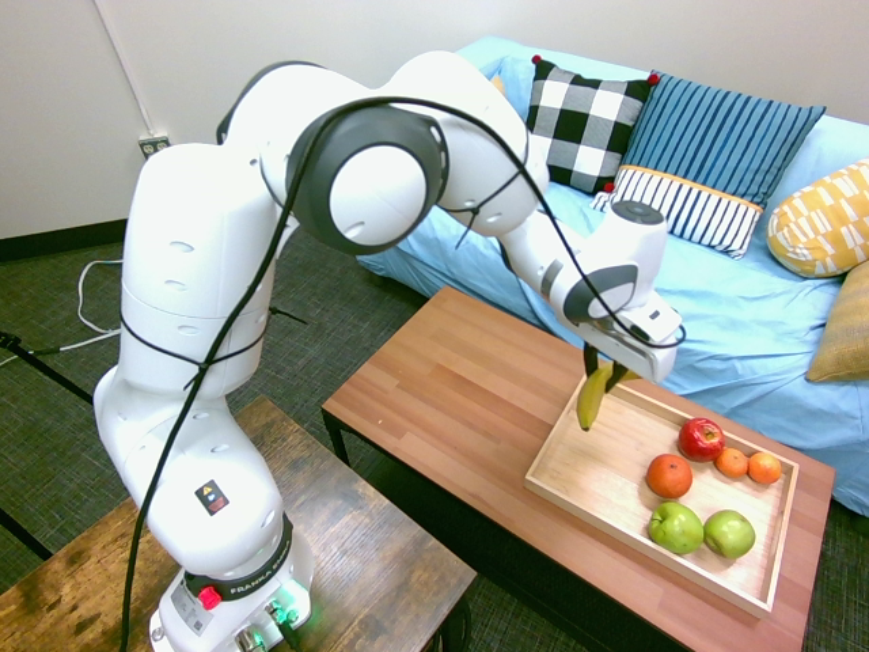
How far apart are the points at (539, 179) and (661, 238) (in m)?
0.269
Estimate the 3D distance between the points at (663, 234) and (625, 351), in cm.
20.7
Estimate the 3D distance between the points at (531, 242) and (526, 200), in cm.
23.5
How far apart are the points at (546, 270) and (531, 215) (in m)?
0.200
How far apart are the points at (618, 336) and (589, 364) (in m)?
0.114
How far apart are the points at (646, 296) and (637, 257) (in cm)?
8.8
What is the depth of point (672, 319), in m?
0.775
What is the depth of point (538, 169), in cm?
51.3
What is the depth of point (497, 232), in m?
0.530
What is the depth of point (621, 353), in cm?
84.7
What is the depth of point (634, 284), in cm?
70.4
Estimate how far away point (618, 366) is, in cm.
87.9
